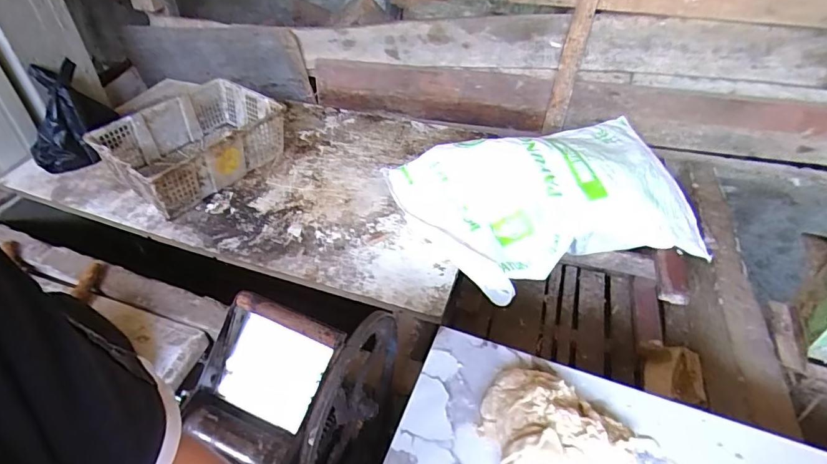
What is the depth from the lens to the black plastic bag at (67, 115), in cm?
138.6
